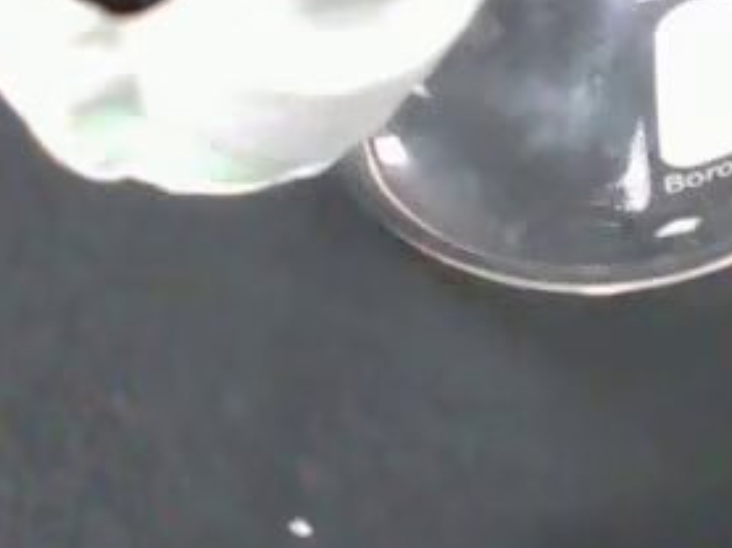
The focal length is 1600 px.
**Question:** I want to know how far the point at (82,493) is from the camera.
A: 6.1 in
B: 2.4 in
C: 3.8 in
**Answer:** A

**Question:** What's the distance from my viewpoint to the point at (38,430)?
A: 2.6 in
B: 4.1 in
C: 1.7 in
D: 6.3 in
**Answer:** D

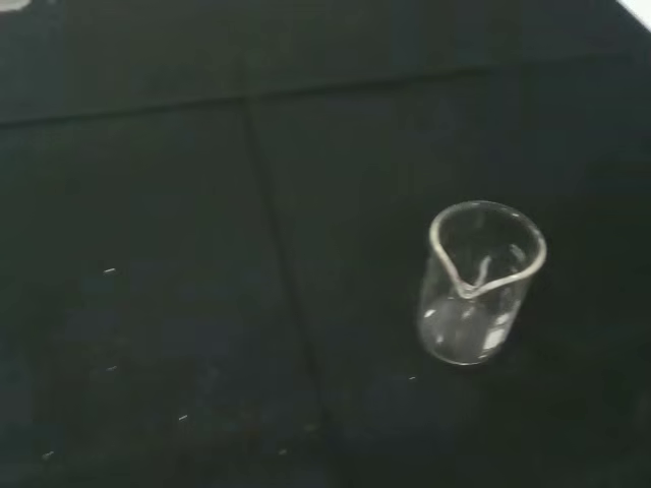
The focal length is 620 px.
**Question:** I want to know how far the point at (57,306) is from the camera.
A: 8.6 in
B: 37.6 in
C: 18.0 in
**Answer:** C

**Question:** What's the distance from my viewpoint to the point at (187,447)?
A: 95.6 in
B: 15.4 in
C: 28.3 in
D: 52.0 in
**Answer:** B

